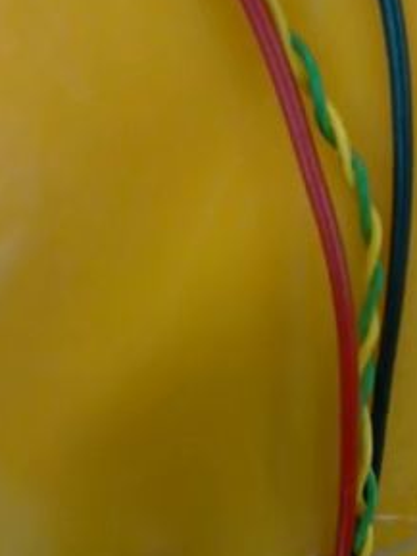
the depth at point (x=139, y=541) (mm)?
92 millimeters.
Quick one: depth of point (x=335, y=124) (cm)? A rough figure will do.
7 centimeters.
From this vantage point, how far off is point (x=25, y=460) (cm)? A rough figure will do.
9 centimeters.
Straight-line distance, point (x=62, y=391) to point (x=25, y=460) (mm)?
11 millimeters.
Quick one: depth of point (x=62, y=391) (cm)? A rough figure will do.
8 centimeters.
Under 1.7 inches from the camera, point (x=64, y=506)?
No.
